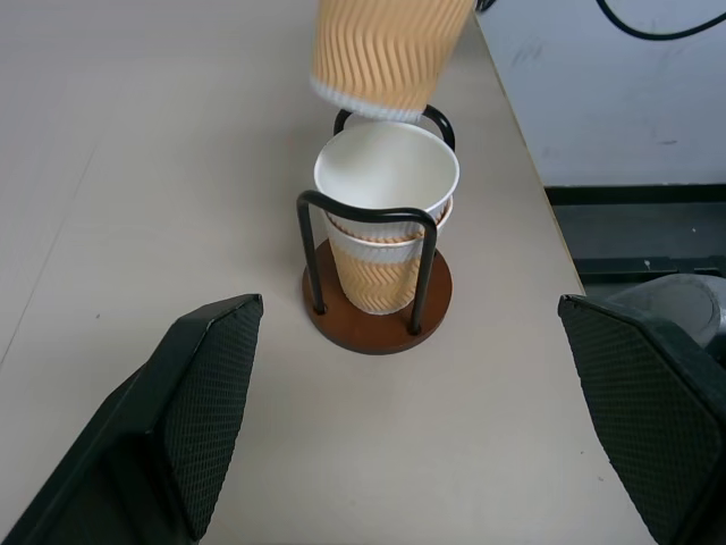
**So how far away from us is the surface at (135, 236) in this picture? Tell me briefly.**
The depth of the surface at (135, 236) is 13.7 in.

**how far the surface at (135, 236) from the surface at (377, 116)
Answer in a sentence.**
The distance from the surface at (135, 236) to the surface at (377, 116) is 9.4 in.

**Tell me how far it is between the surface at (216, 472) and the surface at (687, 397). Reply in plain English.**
Straight-line distance, the surface at (216, 472) to the surface at (687, 397): 2.9 in.

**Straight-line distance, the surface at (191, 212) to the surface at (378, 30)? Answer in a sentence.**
The 3D distance between the surface at (191, 212) and the surface at (378, 30) comes to 9.5 in.

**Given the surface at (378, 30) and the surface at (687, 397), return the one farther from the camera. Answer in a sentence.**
Comparing the surface at (378, 30) with the surface at (687, 397), the object at greater depth is the surface at (378, 30).

